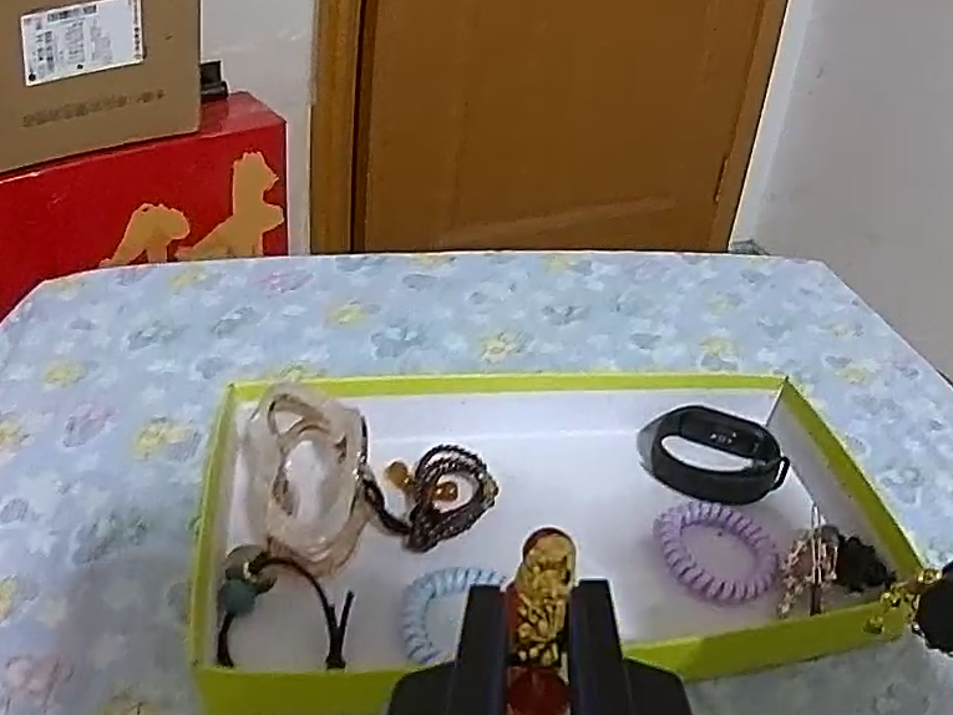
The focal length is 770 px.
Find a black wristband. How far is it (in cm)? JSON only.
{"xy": [693, 424], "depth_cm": 37.5}
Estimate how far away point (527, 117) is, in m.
1.135
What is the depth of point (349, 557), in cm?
28.2
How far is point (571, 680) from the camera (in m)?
0.098
